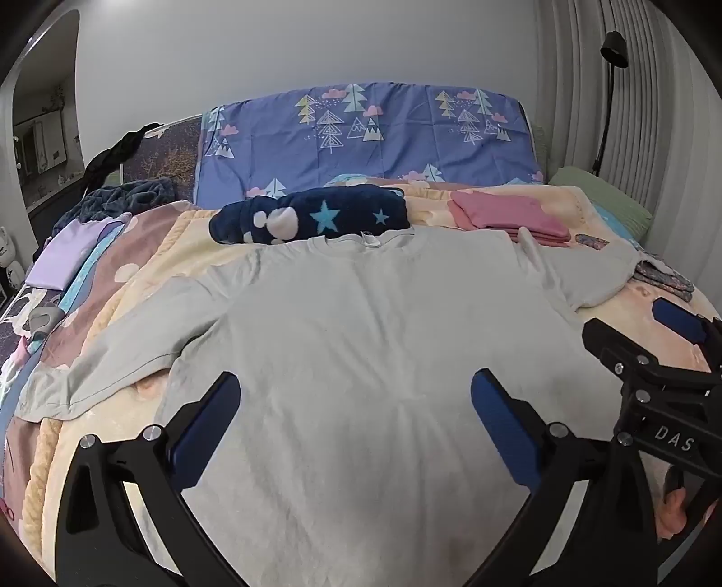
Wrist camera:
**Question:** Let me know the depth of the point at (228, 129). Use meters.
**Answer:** 0.938 meters

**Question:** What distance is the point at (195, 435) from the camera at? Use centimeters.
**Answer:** 6.9 centimeters

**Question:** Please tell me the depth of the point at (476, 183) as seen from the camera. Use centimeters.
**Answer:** 98.3 centimeters

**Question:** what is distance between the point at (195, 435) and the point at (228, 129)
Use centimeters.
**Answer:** 125.2 centimeters

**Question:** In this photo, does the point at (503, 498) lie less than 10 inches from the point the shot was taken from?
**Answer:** yes

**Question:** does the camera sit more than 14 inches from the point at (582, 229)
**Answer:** yes

